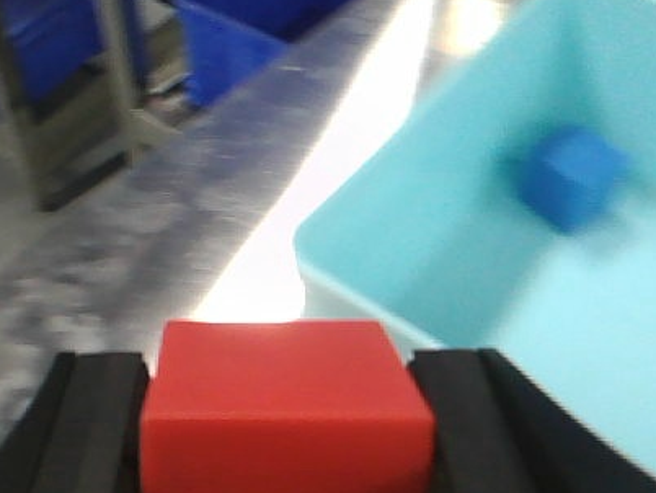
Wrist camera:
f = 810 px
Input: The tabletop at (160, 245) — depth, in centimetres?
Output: Around 40.8 centimetres
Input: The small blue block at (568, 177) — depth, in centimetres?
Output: Around 40.2 centimetres
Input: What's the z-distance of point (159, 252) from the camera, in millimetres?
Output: Around 404 millimetres
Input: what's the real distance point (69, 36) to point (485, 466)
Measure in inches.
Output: Around 57.3 inches
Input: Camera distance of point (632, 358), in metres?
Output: Around 0.374 metres
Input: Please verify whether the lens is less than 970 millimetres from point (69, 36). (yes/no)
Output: No
